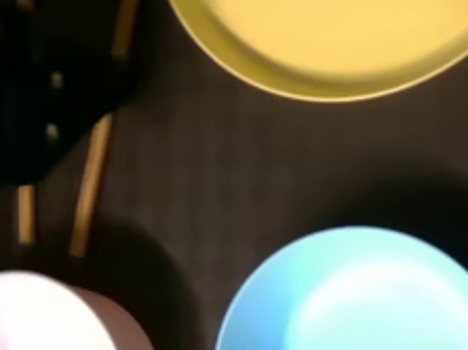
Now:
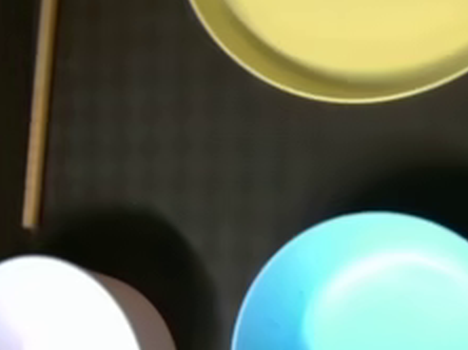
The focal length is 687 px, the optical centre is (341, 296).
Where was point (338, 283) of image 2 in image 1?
[320, 297]
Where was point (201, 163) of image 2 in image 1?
[183, 178]
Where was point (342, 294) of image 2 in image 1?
[324, 307]
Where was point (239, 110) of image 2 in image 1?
[220, 126]
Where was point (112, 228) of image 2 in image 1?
[95, 243]
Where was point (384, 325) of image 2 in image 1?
[366, 338]
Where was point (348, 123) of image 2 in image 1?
[329, 138]
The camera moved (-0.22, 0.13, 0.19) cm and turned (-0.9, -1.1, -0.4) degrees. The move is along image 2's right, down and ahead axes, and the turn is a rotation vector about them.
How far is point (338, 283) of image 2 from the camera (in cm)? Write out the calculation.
Same point in image 1: (320, 297)
Lens distortion: small
Without the rotation = (320, 297) rotated by (0.9, 1.1, 0.4) degrees = (333, 286)
Parallax in x = 333 - 338 = -5 px, too small to triangulate
Depth by eye ≈ 30.0 cm
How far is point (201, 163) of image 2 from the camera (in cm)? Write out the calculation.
Same point in image 1: (183, 178)
Lens distortion: small
Without the rotation = (183, 178) rotated by (0.9, 1.1, 0.4) degrees = (197, 166)
Parallax in x = 197 - 201 = -4 px, too small to triangulate
Depth by eye ≈ 32.9 cm
